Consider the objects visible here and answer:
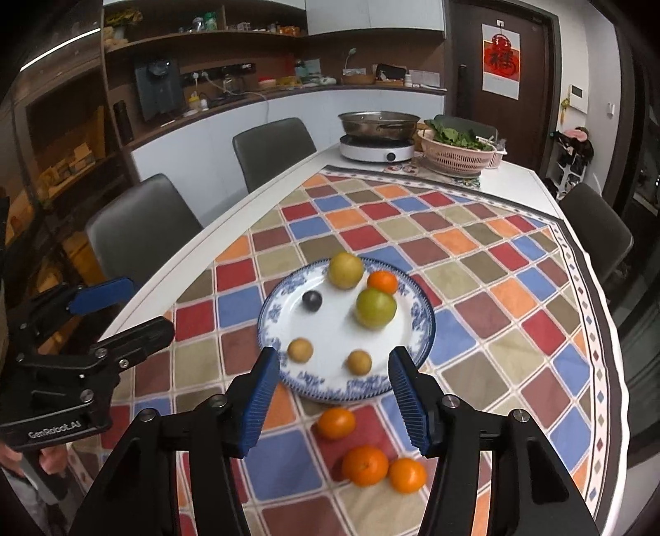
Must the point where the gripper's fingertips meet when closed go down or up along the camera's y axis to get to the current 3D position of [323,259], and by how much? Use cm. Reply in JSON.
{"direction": "up", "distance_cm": 7.3}

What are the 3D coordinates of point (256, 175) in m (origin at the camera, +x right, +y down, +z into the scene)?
(-0.267, -0.376, 0.792)

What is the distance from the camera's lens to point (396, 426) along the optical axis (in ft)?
0.715

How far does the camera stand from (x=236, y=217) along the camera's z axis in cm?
53.6

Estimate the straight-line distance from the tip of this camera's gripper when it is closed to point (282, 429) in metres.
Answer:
0.154

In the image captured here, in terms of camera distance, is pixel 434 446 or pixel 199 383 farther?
pixel 199 383

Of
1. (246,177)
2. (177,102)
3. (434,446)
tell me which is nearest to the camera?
(434,446)

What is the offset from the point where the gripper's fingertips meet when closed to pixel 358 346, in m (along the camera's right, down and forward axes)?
(0.027, 0.035, 0.156)

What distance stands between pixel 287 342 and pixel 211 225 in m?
0.378

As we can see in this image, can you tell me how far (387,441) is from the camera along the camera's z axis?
0.207 metres

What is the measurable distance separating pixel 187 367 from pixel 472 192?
71.2 cm

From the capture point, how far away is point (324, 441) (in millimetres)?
213

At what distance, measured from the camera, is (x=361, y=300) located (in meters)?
0.285

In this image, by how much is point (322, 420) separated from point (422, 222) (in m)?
0.397

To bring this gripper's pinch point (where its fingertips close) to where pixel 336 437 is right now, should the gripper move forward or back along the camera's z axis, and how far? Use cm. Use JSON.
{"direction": "forward", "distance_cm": 7.3}

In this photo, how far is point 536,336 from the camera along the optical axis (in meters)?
0.264

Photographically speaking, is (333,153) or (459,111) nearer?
(333,153)

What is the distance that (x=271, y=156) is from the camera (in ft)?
2.707

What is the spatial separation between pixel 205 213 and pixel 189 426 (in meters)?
1.155

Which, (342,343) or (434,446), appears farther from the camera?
(342,343)

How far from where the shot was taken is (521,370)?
236mm

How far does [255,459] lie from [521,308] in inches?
15.48

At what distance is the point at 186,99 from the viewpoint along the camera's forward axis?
0.976m

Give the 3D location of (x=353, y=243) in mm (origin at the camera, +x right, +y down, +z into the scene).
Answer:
(33, -69, 428)

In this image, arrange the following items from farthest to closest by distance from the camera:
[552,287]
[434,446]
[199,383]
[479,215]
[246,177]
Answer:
[246,177] → [479,215] → [552,287] → [199,383] → [434,446]

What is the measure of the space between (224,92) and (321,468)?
1.781 meters

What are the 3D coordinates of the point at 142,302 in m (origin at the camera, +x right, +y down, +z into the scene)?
(-0.348, 0.033, 0.368)
